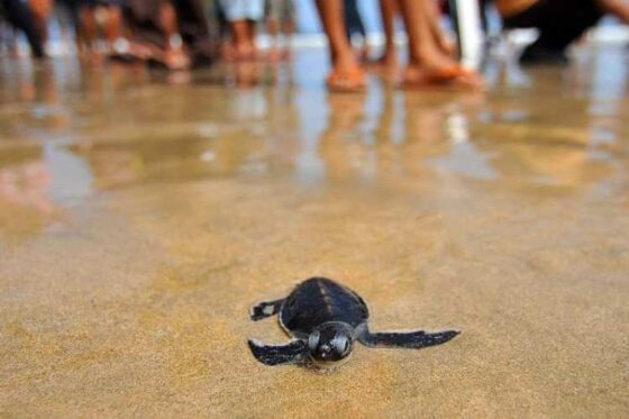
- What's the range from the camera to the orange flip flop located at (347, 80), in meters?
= 2.472
